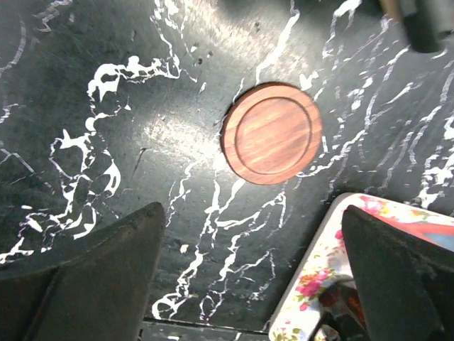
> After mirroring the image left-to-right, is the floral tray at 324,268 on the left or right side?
Left
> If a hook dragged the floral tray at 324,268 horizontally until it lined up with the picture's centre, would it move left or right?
Left
